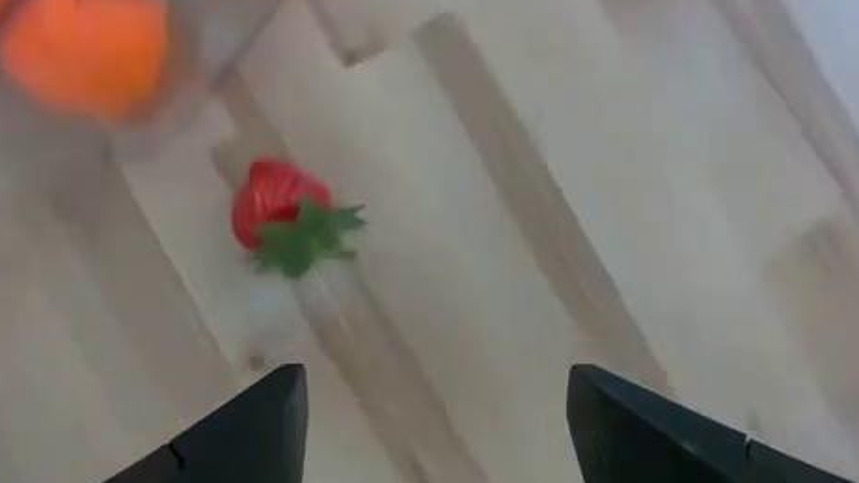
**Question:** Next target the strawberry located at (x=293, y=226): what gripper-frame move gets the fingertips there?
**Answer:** left 0.043 metres, then up 0.007 metres, then forward 0.086 metres

